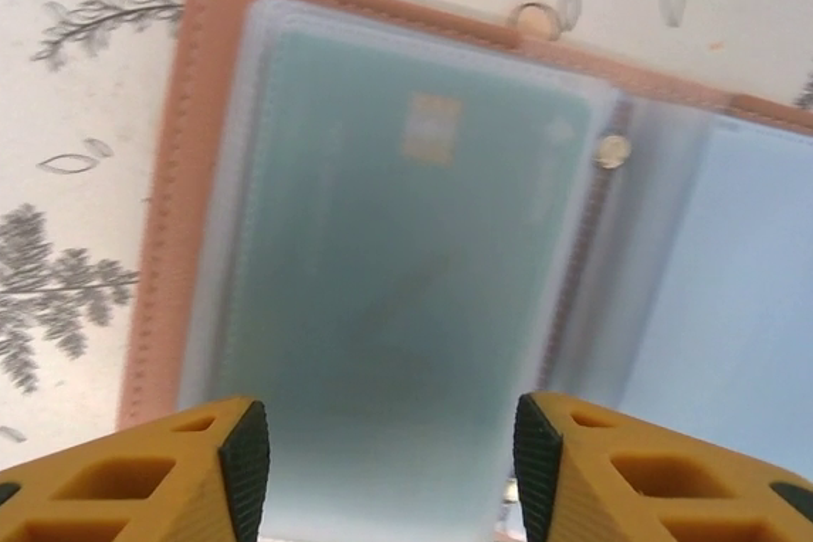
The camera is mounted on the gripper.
1. Can you tell me whether moving the gripper 20 millimeters forward would leave its fingertips short of the small snap stud at (615, 149)? Answer yes or no.
yes
2. gripper needs to line up with the small snap stud at (615, 149). which way should it move sideways, left or right?
right
3. Need to move the gripper away from the card holder at (156, 234) — which way sideways should it go?
right
4. Up or down: which image direction moves the gripper toward the small snap stud at (615, 149)?
up
5. With the card holder at (156, 234) as the fixed target, is the small snap stud at (615, 149) moved down or up in the image?
down
